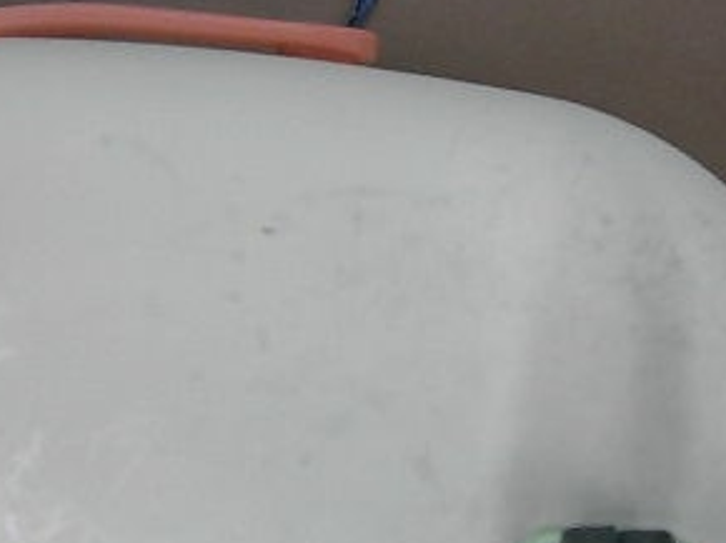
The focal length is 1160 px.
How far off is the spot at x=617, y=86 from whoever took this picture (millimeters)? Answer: 331 millimeters from the camera.
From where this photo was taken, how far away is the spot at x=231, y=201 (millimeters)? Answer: The spot at x=231, y=201 sits about 162 millimeters away.
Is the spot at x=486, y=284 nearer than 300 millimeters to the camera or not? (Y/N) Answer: Y
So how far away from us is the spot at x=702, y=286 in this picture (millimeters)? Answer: Its depth is about 157 millimeters.
